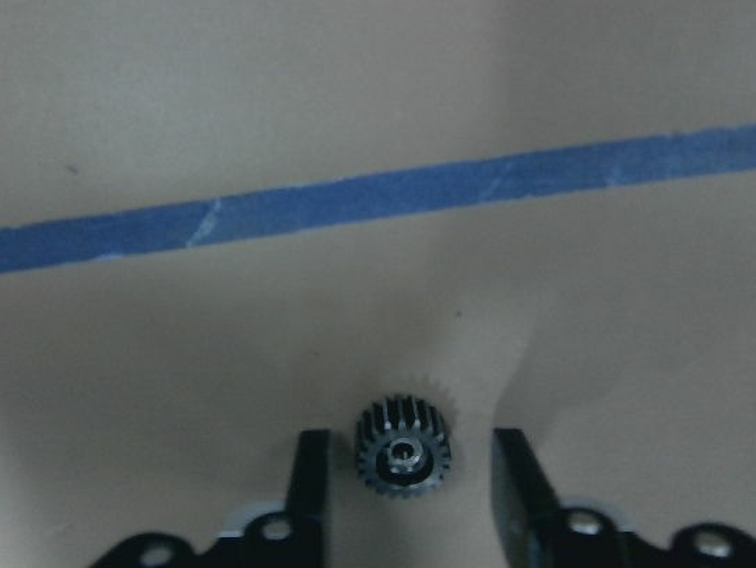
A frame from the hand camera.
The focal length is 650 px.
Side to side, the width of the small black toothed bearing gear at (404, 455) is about 2.2 cm.
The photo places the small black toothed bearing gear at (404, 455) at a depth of 15.1 cm.
